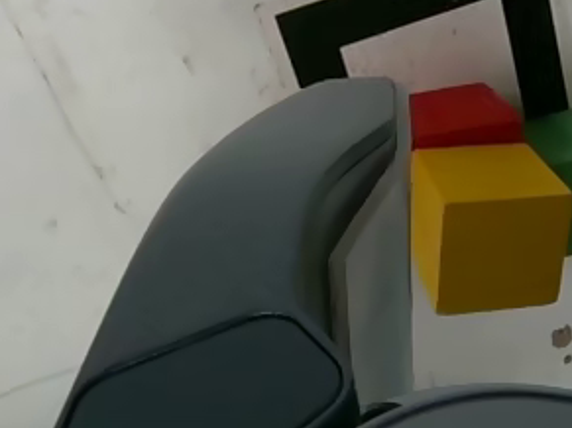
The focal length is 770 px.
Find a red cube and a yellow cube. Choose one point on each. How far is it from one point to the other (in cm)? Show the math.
Red cube: pixel (468, 114), depth ≈ 26.3 cm
Yellow cube: pixel (490, 220), depth ≈ 22.3 cm
Difference in the image plane ≈ 3.4 cm
Depth difference = 26.3 - 22.3 = 4.0 cm
Distance = √(difference in the image plane² + depth difference²) = √(3.4² + 4.0²) = 5.2 cm
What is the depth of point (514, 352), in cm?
35.1
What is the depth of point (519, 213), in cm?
22.3
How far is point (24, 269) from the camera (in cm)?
28.7
